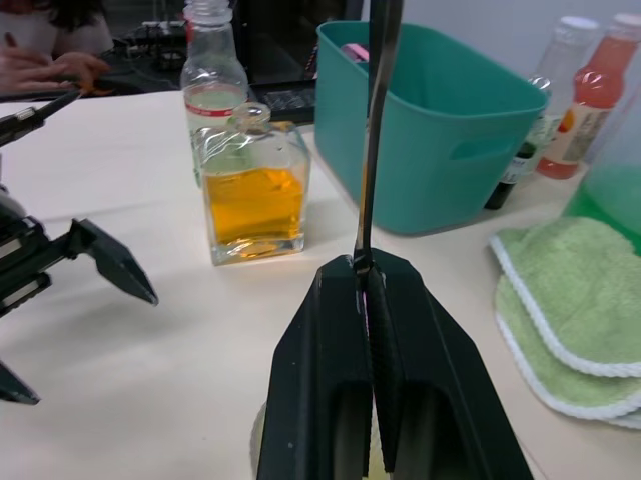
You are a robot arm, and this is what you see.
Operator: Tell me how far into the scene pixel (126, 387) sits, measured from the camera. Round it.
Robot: I'd say 28cm.
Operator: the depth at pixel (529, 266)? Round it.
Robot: 36cm from the camera.
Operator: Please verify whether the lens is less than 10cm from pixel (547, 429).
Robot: No.
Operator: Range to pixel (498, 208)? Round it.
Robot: 49cm.
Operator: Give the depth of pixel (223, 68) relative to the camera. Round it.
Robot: Around 37cm.
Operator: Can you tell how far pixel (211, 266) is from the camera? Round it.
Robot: Somewhere near 37cm.
